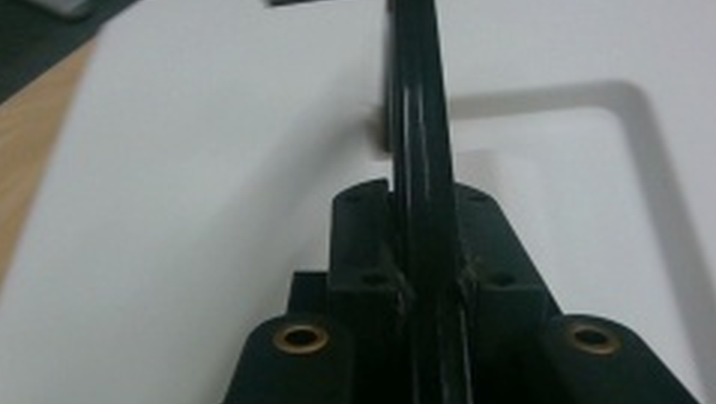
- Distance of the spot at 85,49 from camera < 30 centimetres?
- no
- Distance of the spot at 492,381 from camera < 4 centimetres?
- no
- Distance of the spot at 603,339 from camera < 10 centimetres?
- yes
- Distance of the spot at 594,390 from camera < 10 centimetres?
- yes
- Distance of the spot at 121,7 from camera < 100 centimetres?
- no
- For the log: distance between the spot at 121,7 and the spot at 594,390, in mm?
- 1725 millimetres
